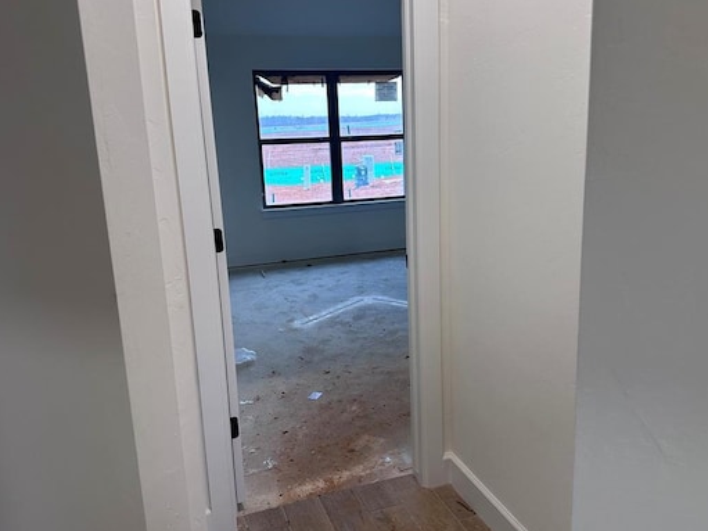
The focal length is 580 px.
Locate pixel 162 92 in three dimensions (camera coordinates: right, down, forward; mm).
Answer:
(-559, -508, 1728)

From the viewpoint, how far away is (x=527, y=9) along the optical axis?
5.18ft

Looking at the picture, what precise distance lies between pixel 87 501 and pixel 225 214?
505cm

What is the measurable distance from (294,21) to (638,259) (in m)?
5.28

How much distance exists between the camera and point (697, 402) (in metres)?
0.53

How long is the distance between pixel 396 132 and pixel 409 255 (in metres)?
4.24

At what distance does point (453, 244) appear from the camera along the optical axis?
7.06 feet

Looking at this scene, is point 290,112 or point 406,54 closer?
point 406,54

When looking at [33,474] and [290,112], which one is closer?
[33,474]

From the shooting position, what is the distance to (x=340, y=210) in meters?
6.20

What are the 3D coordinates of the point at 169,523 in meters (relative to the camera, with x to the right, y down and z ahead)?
(-0.28, 0.39, 0.90)

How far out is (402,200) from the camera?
20.9 feet

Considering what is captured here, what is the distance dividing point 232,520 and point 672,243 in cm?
202

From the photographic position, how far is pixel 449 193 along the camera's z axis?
213cm

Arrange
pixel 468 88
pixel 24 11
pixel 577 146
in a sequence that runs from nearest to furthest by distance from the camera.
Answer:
1. pixel 24 11
2. pixel 577 146
3. pixel 468 88

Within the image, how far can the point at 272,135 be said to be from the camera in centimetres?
582

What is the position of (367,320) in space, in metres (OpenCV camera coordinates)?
(0.11, 0.41, 4.36)

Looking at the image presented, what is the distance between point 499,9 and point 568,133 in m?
0.49

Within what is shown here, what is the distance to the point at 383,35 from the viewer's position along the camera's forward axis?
5.80 metres

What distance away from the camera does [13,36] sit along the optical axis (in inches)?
26.2

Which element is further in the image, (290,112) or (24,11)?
(290,112)

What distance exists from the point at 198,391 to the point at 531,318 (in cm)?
113

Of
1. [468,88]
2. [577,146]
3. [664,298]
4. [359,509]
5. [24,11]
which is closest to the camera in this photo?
[664,298]
